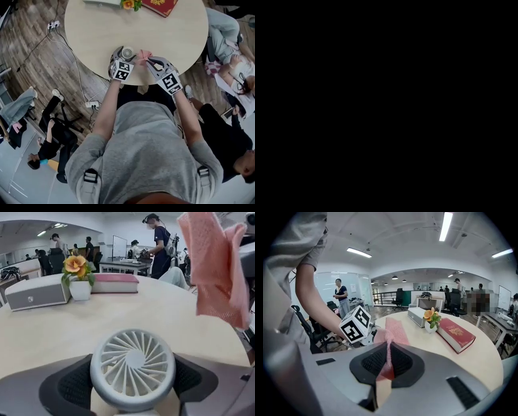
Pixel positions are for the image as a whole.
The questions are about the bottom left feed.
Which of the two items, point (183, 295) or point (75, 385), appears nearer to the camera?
point (75, 385)

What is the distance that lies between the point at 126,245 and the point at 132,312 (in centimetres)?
516.0

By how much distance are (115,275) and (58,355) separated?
410 millimetres

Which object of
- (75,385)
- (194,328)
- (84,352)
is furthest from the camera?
(194,328)

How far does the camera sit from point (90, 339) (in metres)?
0.178

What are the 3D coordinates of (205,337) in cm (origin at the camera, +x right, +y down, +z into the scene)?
(19.8, 6.3, 19.3)

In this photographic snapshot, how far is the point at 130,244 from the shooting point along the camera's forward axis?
13.067ft

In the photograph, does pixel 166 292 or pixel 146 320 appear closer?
pixel 146 320

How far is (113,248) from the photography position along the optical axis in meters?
3.515

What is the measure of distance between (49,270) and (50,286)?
8.770 feet

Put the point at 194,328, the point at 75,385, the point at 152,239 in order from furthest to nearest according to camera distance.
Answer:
the point at 152,239, the point at 194,328, the point at 75,385

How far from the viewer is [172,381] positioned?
0.258ft

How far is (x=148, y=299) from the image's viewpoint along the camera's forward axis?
35.0cm

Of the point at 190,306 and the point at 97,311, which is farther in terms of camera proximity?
the point at 190,306

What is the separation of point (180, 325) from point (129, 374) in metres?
0.203

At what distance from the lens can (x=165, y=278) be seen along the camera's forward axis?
30.32 inches

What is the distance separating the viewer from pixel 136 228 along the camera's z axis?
3458 millimetres

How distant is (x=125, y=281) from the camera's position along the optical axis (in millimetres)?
364

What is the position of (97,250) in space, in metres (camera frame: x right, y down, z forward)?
(-1.713, -3.567, 4.447)

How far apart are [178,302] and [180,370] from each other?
331mm

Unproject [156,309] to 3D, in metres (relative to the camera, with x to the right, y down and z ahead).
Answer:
(0.094, -0.015, 0.293)

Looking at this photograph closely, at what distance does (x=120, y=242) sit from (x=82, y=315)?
476.3 centimetres

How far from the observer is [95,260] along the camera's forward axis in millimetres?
4384
